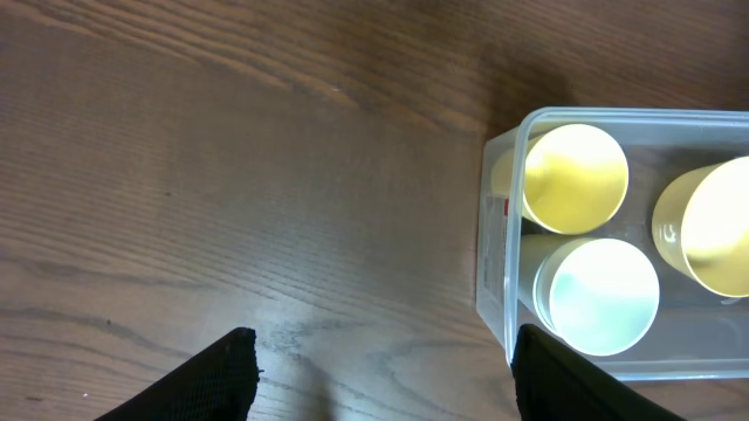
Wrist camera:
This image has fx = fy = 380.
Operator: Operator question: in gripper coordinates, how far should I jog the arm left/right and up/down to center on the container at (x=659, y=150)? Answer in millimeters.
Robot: The alignment correction needed for the container at (x=659, y=150) in the tool frame is 266 mm to the right and 33 mm down.
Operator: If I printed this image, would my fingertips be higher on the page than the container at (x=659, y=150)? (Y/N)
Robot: N.
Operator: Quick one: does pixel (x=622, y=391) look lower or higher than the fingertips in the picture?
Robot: Pixel (x=622, y=391) is lower in the picture.
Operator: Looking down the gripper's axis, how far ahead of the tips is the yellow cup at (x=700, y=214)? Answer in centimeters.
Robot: Around 21.0 cm forward.
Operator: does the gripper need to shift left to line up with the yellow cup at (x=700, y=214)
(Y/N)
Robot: N
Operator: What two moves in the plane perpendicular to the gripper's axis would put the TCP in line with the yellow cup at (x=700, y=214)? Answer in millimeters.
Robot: Go 269 mm to the right and 68 mm down.
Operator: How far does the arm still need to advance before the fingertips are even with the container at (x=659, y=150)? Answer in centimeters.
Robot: 27.4 cm forward.
